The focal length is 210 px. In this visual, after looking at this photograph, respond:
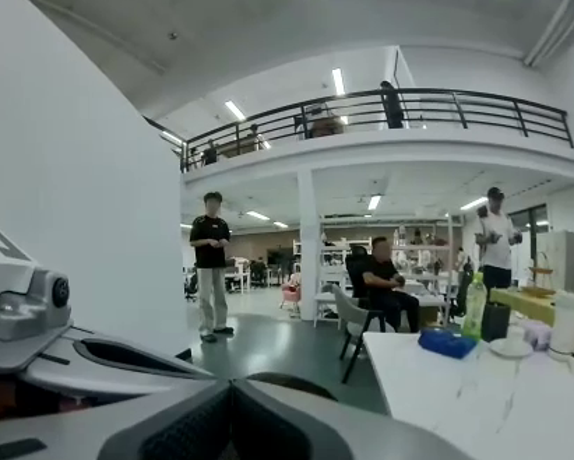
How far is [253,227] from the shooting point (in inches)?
290.61

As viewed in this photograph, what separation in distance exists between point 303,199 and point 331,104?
1975 mm

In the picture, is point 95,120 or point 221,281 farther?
point 221,281

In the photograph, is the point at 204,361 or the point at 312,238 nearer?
the point at 204,361

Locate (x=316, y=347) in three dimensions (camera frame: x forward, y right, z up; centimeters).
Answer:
(215.4, 38.0, -128.2)

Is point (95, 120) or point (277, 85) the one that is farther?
point (277, 85)

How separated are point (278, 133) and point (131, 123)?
3267 mm

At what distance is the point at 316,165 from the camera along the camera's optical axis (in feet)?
11.113

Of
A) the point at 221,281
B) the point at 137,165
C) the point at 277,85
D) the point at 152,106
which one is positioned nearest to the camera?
the point at 137,165

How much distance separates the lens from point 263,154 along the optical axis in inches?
138.04

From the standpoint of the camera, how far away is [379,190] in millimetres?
4773

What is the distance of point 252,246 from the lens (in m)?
7.372

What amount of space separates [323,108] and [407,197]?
2929 mm

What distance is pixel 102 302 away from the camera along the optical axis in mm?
986

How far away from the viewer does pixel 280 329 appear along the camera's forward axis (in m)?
2.725

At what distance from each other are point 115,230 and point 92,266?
31.1cm

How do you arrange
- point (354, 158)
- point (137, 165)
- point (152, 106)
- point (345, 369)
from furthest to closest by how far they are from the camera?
point (152, 106)
point (354, 158)
point (345, 369)
point (137, 165)

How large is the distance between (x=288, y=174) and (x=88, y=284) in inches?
123.74

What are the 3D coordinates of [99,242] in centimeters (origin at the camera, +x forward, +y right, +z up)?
(103.9, -120.8, -2.6)

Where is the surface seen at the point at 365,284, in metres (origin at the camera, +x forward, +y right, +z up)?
(2.339, 0.895, -0.580)

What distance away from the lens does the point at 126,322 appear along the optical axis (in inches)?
44.82

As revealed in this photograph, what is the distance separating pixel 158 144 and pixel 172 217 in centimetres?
68.9

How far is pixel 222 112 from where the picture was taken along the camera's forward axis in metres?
6.180
